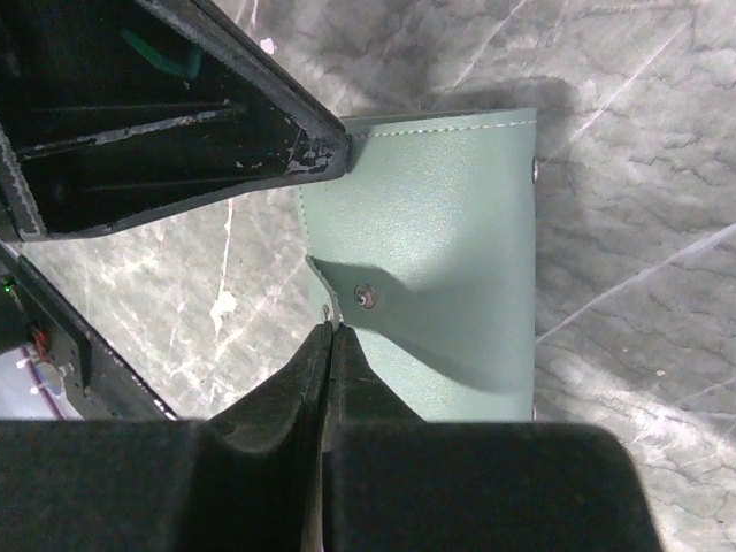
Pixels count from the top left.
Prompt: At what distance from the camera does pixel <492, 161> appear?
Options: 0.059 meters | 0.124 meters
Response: 0.124 meters

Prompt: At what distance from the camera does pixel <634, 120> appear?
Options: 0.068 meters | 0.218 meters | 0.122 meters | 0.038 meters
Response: 0.122 meters

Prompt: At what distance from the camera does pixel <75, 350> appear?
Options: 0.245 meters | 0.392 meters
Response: 0.392 meters

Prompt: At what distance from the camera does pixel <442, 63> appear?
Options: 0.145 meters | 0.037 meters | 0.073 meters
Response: 0.145 meters

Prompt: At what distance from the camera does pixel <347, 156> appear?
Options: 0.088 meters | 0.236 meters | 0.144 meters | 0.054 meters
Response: 0.144 meters

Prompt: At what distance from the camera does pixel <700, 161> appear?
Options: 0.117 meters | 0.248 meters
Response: 0.117 meters

